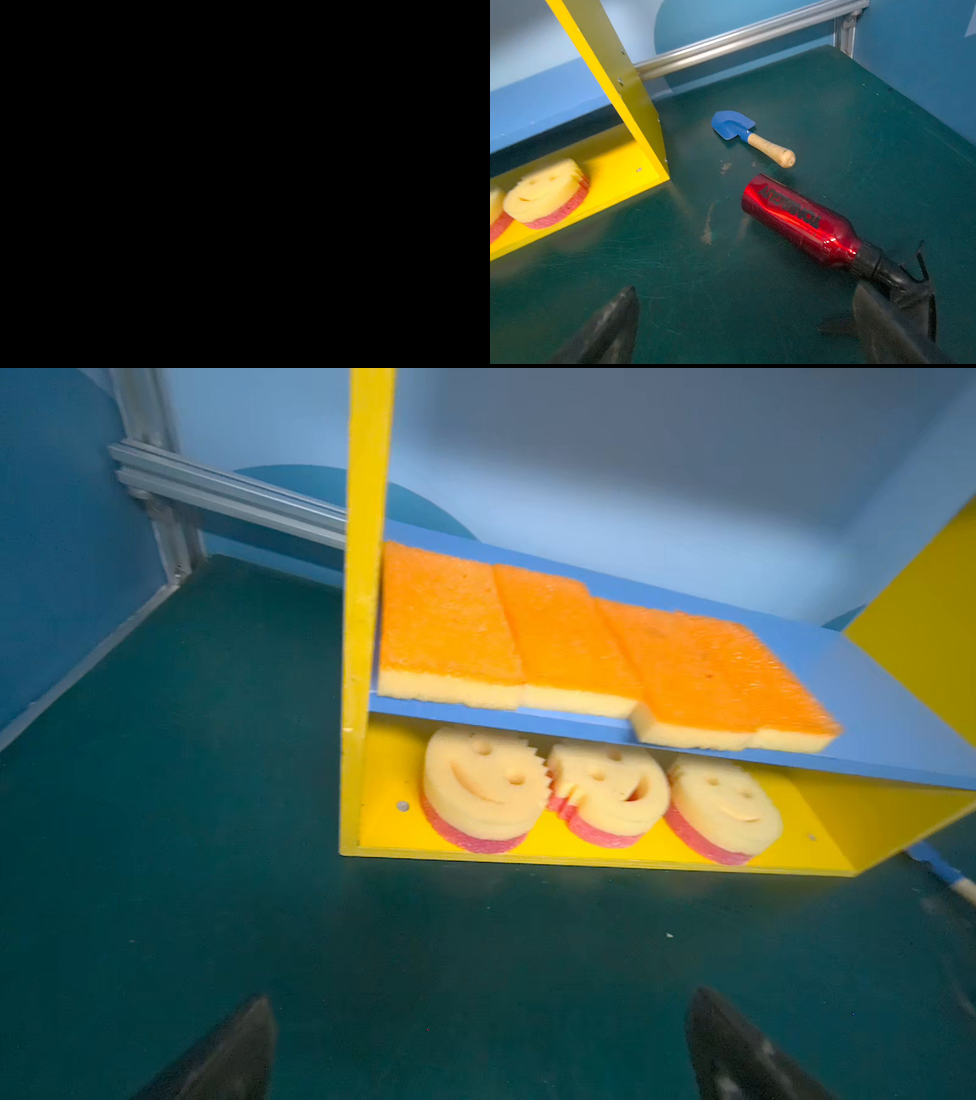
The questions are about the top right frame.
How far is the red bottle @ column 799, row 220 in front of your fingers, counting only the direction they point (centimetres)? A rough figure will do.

Ignoring sideways offset, the red bottle @ column 799, row 220 is ahead of the fingertips along the approach axis by 11 cm.

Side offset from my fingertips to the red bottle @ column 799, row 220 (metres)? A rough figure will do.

Relative to the jaws, the side-to-side position of the red bottle @ column 799, row 220 is 0.06 m to the right.

